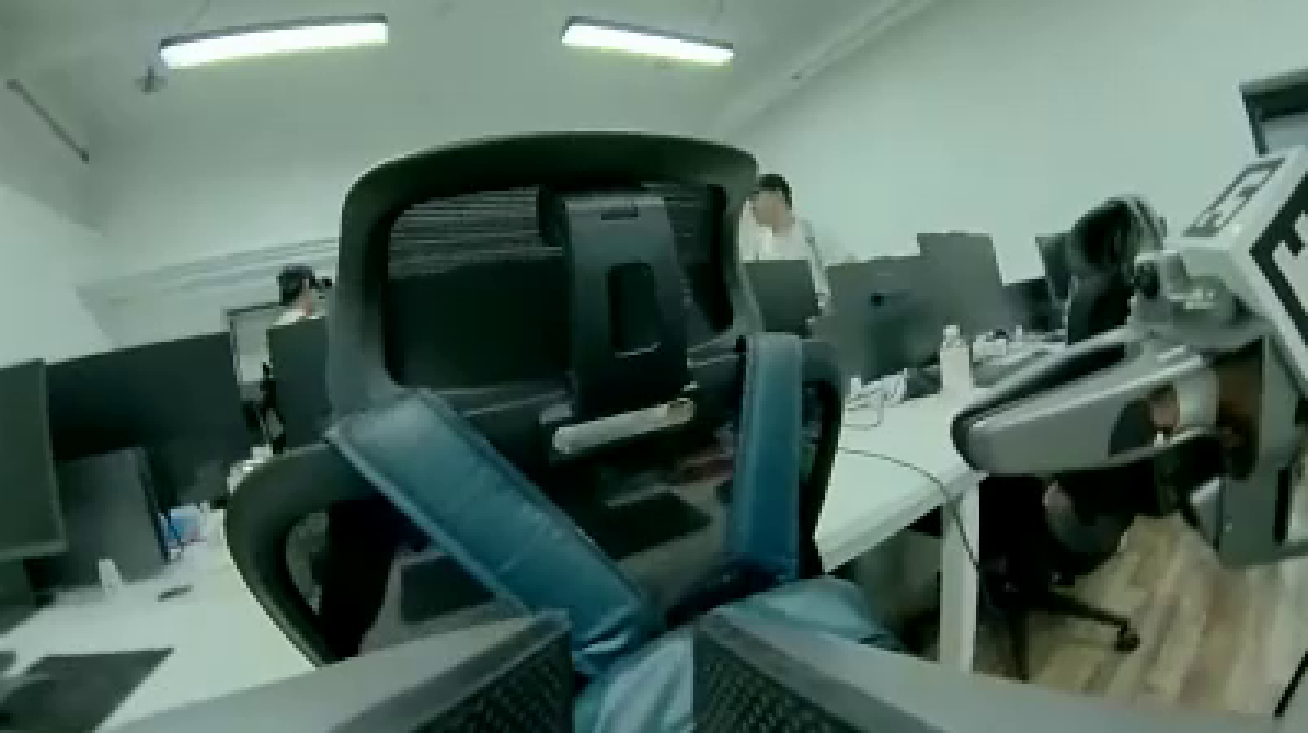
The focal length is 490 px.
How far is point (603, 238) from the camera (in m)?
0.251
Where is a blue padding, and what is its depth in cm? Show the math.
Pixel: (412, 445)
Edge pixels: (464, 564), (532, 488)
Apparent span = √((532 - 464)² + (564 - 488)²) = 102 px
Physical span ≈ 5.7 cm
Depth = focal length · physical span / apparent span = 490 · 5.7 / 102 = 27.4 cm
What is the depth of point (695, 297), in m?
0.406
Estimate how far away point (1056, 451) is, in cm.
16.0
